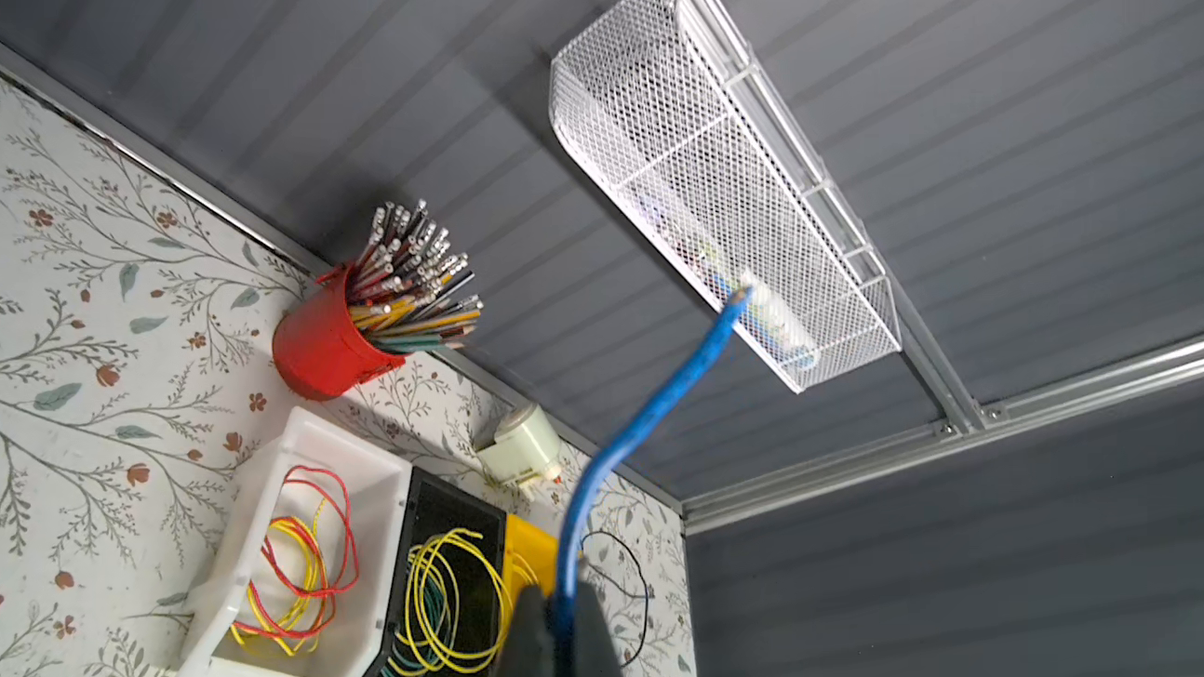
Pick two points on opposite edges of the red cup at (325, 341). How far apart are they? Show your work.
True span ≈ 8.4 cm
Opposite edges: (301, 304), (354, 385)
Span in the image = sqrt((354 - 301)^2 + (385 - 304)^2) = 97 px
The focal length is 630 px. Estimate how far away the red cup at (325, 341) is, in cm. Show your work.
Depth = focal length * true span / span in the image = 630 * 8.4 / 97 = 54.6 cm
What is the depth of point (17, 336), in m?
0.443
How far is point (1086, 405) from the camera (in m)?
0.790
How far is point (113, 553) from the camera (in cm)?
43.3
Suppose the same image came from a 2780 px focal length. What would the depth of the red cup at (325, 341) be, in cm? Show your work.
Depth = focal length * true span / span in the image = 2780 * 8.4 / 97 = 240.7 cm
